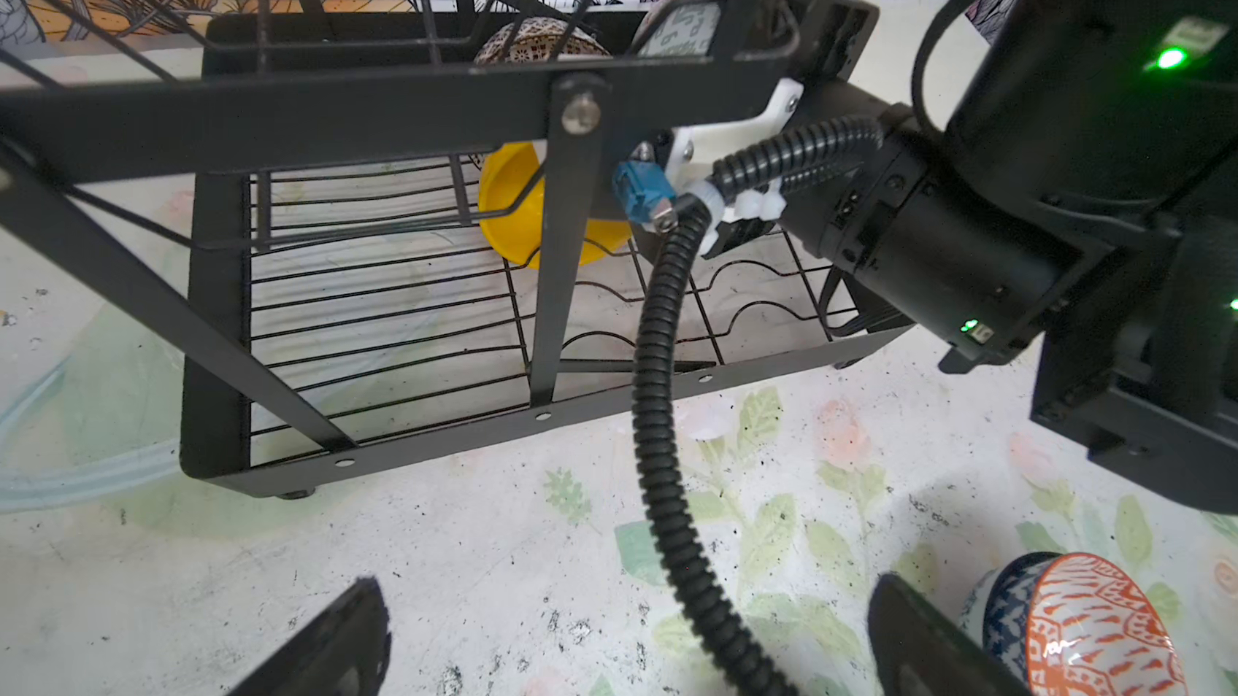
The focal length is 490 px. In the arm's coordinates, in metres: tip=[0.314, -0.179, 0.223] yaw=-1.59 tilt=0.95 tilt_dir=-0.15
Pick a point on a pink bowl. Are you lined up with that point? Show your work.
Pink bowl: at (1103, 662)
Where the gripper would land if lowered straight down: (558, 605)
Error right in the picture ≈ 0.320 m
Error up in the picture ≈ -0.030 m
Picture right, in the arm's axes = (cos(yaw), sin(yaw)) = (cos(-1.59), sin(-1.59)) = (-0.019, -1.000)
Picture up, in the arm's axes = (-sin(yaw), cos(yaw)) = (1.000, -0.019)
Move = error right * picture right + error up * picture up = 0.320 * (-0.019, -1.000) + (-0.030) * (1.000, -0.019) = (-0.036, -0.319) m
New position = tip + move = (0.314, -0.179) + (-0.036, -0.319) = (0.278, -0.498) m
Distance to move = sqrt((-0.036)^2 + (-0.319)^2) = 0.321 m
Lined up (within 0.02 m)? 0.321 >= 0.02, so no
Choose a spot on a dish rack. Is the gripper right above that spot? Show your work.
Dish rack: at (378, 349)
Where the gripper would land if lowered straight down: (558, 605)
Error right in the picture ≈ -0.123 m
Error up in the picture ≈ 0.135 m
Picture right, in the arm's axes = (cos(yaw), sin(yaw)) = (cos(-1.59), sin(-1.59)) = (-0.019, -1.000)
Picture up, in the arm's axes = (-sin(yaw), cos(yaw)) = (1.000, -0.019)
Move = error right * picture right + error up * picture up = -0.123 * (-0.019, -1.000) + 0.135 * (1.000, -0.019) = (0.137, 0.120) m
New position = tip + move = (0.314, -0.179) + (0.137, 0.120) = (0.451, -0.059) m
Distance to move = sqrt(0.137^2 + 0.120^2) = 0.182 m
Lined up (within 0.02 m)? 0.182 >= 0.02, so no
